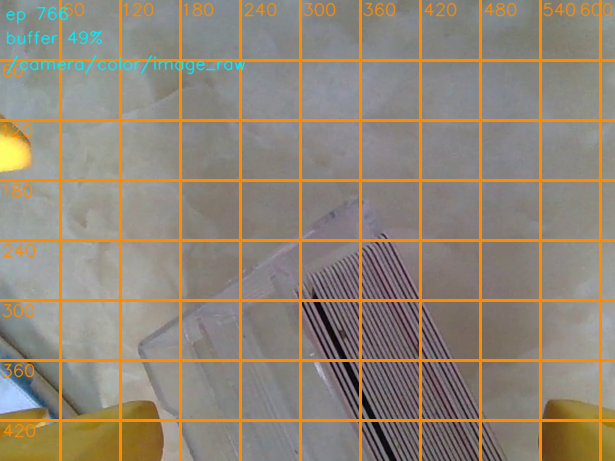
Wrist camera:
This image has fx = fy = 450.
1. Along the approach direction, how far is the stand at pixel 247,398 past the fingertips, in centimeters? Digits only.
7.6
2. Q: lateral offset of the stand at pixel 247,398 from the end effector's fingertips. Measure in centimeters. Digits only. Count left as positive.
4.4
